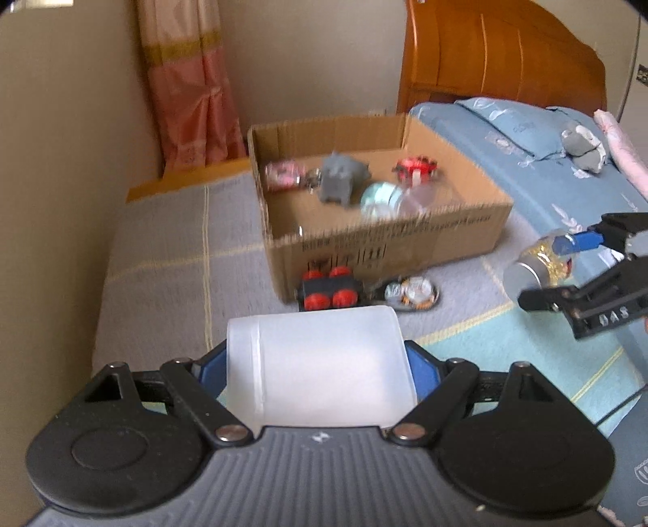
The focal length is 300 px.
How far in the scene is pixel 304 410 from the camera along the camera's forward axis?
0.108m

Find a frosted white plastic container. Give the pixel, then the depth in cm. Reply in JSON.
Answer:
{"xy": [320, 365], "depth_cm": 12.1}

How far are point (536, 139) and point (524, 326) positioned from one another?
2.963 ft

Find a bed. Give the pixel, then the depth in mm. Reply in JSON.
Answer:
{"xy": [170, 260], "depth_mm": 307}

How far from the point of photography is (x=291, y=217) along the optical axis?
0.329 m

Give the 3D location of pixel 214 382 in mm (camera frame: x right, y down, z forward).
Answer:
(-42, 43, 107)

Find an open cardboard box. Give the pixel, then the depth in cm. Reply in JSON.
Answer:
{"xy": [388, 239], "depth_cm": 24.8}

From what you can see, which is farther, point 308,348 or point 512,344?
point 512,344

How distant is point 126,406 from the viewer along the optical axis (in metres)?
0.062

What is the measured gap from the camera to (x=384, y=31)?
90.5cm

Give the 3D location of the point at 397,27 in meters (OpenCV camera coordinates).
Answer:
(0.314, -0.998, 0.895)

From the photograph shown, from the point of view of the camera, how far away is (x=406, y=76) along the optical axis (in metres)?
0.962

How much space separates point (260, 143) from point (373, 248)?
25.0cm

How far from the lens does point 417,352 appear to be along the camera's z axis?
120 mm

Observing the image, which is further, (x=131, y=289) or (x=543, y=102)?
(x=543, y=102)

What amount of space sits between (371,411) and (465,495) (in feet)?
0.228

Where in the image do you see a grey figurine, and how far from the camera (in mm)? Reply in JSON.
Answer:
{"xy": [339, 178], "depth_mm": 311}

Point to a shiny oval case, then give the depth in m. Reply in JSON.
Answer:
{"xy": [412, 290], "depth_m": 0.277}

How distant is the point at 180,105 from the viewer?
690mm

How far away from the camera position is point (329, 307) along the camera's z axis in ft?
0.755

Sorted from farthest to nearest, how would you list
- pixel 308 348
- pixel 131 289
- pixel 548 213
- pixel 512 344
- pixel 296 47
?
pixel 296 47 > pixel 548 213 > pixel 131 289 > pixel 512 344 > pixel 308 348

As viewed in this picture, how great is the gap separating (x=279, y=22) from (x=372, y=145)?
32.59 inches
